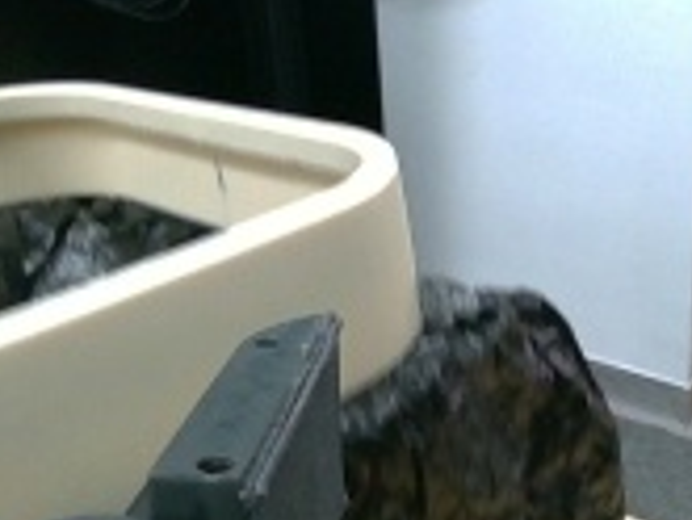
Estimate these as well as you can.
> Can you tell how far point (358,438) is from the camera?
15.8 centimetres
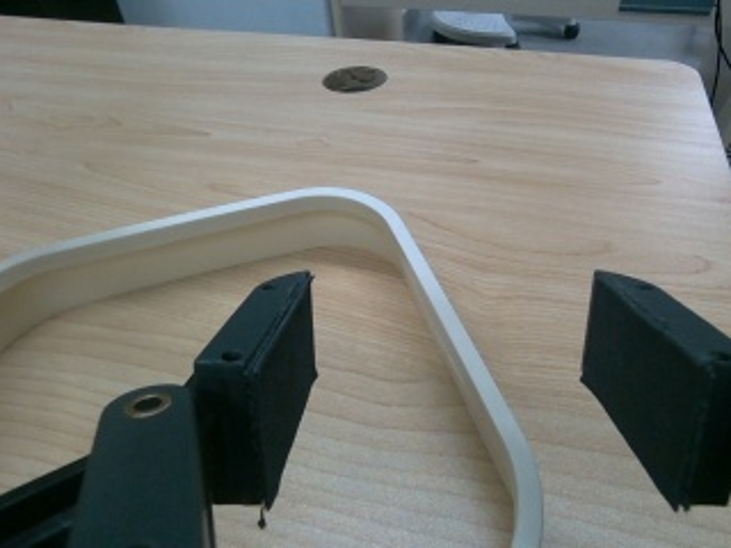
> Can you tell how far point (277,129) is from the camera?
33.0 centimetres
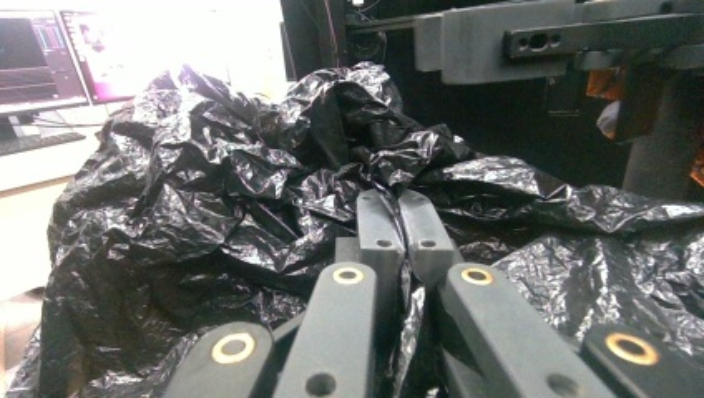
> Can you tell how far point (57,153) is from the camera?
123.3 centimetres
